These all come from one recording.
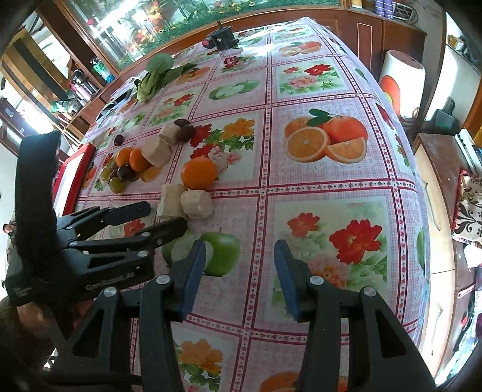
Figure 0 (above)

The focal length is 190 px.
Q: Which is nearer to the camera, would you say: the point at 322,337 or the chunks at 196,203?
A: the point at 322,337
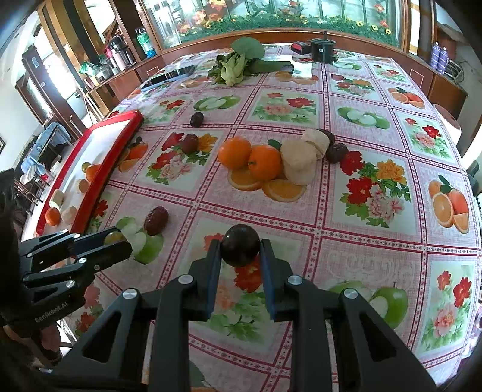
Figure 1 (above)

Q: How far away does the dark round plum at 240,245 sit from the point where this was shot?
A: 4.4in
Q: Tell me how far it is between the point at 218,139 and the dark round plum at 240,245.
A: 6.5in
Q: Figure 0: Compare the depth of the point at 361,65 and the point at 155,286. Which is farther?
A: the point at 361,65
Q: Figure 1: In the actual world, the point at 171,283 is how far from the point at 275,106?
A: 10.4in
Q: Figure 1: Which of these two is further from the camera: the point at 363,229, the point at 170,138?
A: the point at 170,138
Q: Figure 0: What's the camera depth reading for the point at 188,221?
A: 7.2in
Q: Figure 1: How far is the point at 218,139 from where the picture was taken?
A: 9.2in
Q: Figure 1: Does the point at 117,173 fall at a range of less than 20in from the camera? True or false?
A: true
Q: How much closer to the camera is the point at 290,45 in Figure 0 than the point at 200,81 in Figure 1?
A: 3.7in
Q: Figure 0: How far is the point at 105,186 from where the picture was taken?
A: 10.8in
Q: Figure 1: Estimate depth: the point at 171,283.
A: 2.9in
